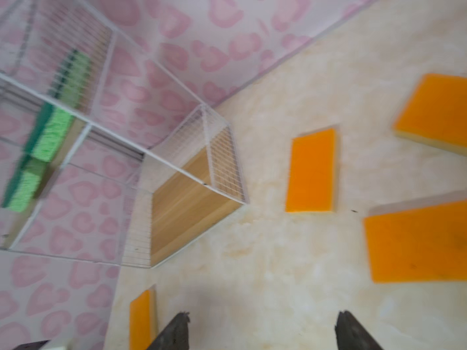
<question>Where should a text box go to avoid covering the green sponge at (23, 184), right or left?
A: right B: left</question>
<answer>A</answer>
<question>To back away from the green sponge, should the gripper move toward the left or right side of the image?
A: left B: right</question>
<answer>B</answer>
